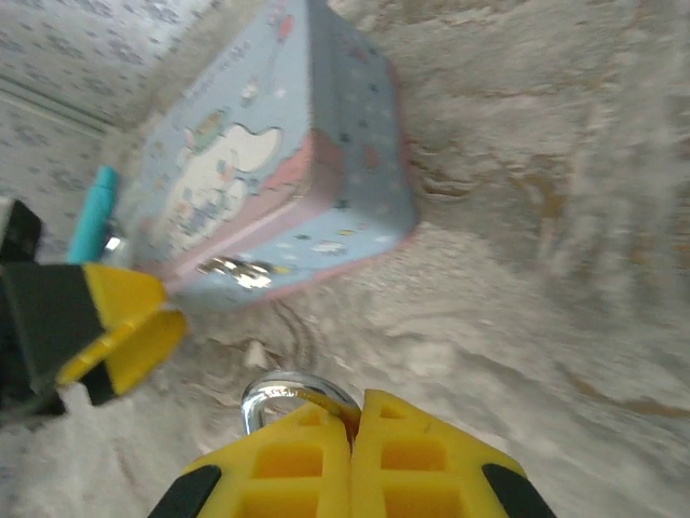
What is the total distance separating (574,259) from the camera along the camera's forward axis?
0.157m

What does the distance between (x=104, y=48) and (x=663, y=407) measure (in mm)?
759

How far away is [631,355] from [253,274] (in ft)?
0.571

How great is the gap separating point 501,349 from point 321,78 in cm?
13.5

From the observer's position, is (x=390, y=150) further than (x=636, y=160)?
Yes

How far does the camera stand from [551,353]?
0.507ft

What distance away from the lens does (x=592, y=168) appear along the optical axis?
0.526ft

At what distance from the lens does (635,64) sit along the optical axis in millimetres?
158

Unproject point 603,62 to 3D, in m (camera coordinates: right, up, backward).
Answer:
(0.103, 0.079, -0.167)

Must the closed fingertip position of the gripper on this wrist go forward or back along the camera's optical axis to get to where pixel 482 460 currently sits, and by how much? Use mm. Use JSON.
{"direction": "back", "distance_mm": 29}

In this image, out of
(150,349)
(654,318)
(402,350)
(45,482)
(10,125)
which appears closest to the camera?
(654,318)

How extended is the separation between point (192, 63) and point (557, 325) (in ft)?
1.693

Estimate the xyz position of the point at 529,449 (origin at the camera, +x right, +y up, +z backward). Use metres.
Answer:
(0.067, -0.069, -0.152)

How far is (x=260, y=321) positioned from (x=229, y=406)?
62 mm

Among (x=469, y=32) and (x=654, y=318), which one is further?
(x=469, y=32)

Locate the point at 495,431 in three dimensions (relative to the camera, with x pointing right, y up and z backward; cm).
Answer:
(5.8, -6.6, -16.2)

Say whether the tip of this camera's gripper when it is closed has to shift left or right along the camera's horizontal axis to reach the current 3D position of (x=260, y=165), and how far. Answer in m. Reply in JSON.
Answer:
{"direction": "left", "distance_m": 0.038}

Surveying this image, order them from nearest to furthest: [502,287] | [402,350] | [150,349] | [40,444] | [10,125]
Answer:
[502,287] → [402,350] → [150,349] → [40,444] → [10,125]

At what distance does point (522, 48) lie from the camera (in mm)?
194

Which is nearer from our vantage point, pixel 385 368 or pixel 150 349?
pixel 385 368

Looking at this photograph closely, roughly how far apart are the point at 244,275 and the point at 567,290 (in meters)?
0.157

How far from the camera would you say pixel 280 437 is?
0.072 m

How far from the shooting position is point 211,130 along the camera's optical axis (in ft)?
0.747

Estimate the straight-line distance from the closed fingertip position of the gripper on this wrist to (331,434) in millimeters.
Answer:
21

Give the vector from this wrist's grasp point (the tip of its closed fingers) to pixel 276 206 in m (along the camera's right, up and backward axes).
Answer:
(-0.029, 0.056, -0.072)

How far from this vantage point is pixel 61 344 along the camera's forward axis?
185 mm

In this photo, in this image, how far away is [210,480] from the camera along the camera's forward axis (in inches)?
2.36
